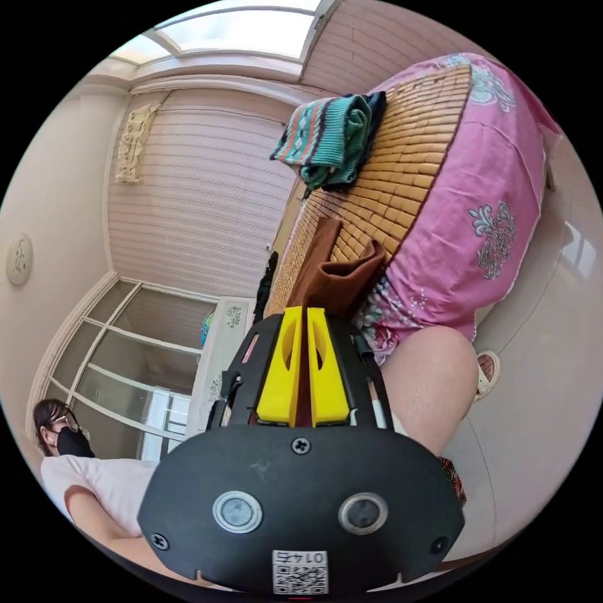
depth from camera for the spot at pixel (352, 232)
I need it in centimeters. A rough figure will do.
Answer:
35
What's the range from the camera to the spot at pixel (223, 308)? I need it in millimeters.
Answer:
2042
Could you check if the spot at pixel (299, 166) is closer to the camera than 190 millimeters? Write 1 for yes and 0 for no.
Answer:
0
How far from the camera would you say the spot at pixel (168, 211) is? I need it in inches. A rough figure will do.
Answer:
54
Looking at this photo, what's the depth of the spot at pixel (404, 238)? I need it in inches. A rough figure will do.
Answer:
8
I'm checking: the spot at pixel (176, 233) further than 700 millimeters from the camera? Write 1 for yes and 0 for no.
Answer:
1
